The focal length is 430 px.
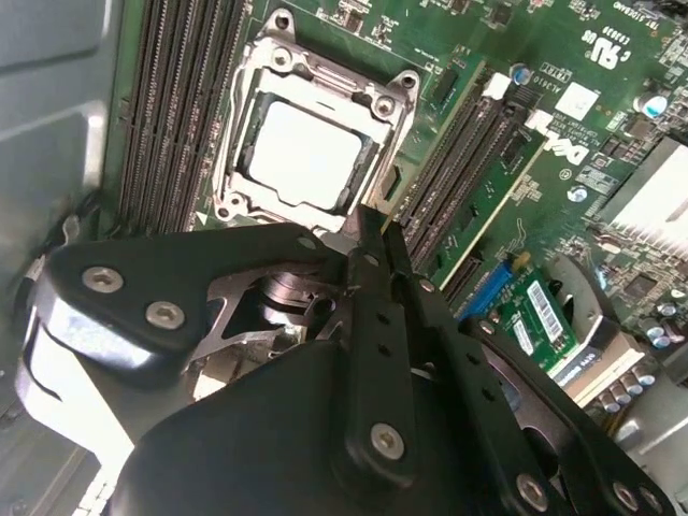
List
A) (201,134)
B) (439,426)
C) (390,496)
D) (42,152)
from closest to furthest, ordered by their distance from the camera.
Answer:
(390,496) → (439,426) → (42,152) → (201,134)

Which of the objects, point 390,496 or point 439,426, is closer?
point 390,496

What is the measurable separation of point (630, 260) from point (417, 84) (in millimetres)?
139

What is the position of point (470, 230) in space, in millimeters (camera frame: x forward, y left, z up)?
(190, -57, 11)

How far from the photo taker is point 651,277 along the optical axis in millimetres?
214

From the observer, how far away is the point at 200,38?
174mm

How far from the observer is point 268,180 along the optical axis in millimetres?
199

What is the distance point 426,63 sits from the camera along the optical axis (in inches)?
6.81

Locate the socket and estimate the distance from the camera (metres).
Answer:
[305, 151], 0.190 metres

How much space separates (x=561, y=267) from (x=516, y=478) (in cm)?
13.5

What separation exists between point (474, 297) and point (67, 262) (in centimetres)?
19.8

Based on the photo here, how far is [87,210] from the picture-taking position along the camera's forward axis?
22.0cm

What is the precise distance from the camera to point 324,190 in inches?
7.84

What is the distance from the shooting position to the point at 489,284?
220 mm

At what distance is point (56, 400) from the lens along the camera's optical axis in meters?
0.077

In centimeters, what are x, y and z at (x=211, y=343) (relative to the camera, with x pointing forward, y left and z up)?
(9.7, 3.0, -2.0)

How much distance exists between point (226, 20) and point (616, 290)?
22.7 centimetres

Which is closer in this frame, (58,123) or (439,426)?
(439,426)
